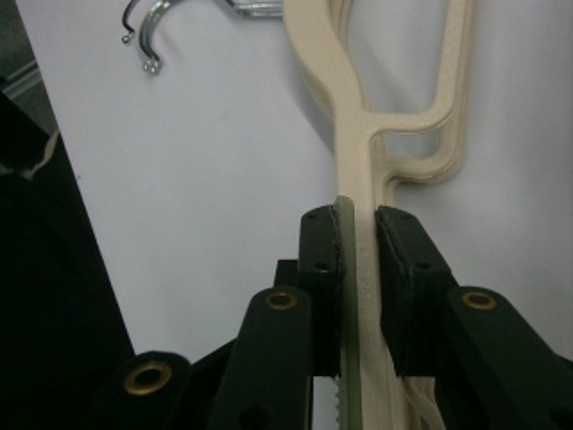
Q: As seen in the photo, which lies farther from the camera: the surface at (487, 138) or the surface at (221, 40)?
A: The surface at (221, 40).
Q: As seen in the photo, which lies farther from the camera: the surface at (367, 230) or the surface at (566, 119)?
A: The surface at (566, 119).
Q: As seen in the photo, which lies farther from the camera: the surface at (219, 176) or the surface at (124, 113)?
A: The surface at (124, 113).
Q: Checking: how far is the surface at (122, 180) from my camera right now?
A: 17.2 centimeters.
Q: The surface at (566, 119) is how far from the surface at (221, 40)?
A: 14.7 centimeters.
